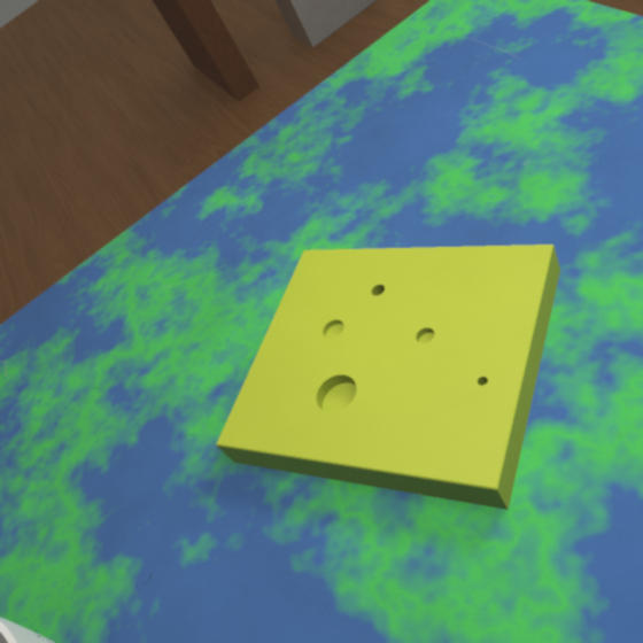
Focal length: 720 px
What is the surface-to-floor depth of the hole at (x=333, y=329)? ~0.003 meters
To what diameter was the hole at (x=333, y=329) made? ~0.010 meters
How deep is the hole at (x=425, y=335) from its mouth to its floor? ~0.004 meters
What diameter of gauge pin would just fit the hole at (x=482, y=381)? ~0.004 meters
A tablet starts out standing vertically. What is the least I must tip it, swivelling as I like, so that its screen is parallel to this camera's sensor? ~44°
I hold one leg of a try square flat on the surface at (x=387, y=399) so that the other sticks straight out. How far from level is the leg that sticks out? ~90°
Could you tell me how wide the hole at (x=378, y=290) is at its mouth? ~0.006 meters
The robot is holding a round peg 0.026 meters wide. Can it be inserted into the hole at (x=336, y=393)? no
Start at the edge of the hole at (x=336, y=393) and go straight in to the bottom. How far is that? ~0.006 meters
